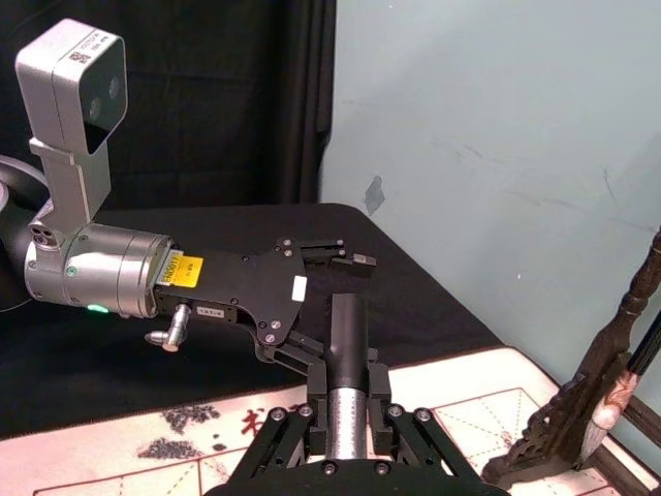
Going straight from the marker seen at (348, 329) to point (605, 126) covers 31.7 centimetres.
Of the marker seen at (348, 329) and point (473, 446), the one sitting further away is point (473, 446).
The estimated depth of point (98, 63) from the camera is 16.2 centimetres.
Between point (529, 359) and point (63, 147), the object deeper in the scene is point (529, 359).
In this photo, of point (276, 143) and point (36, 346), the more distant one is point (276, 143).
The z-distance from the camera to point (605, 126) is 33.7 centimetres.
